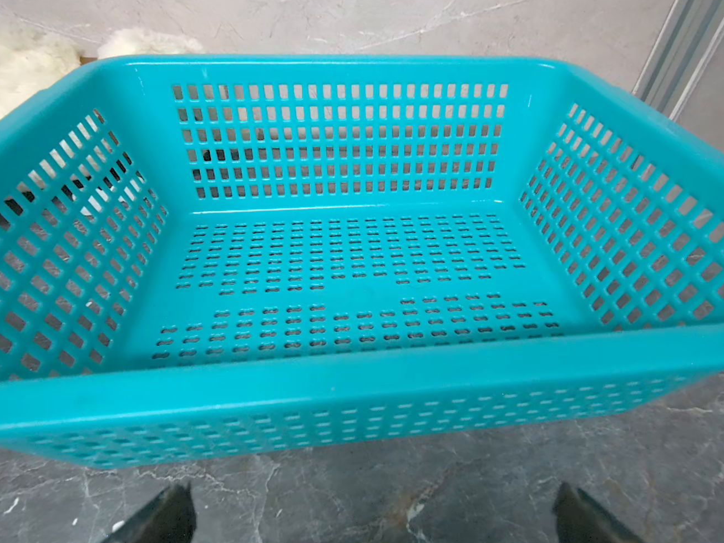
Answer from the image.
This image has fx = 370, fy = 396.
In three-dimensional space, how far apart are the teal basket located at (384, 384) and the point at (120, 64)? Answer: Measured in 3D, the distance from the teal basket located at (384, 384) to the point at (120, 64) is 26.6cm.
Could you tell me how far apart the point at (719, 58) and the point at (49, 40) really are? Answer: A straight line from the point at (719, 58) to the point at (49, 40) would be 58.0cm long.
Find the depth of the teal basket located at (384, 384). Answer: Relative to the camera, the teal basket located at (384, 384) sits at a depth of 9.5cm.
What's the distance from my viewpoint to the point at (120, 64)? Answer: The camera sees the point at (120, 64) at a depth of 24.9cm.
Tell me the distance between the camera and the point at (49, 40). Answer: Seen from the camera, the point at (49, 40) lies at a depth of 29.4cm.
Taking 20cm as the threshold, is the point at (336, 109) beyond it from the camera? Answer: yes
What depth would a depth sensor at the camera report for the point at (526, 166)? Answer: Relative to the camera, the point at (526, 166) sits at a depth of 29.9cm.
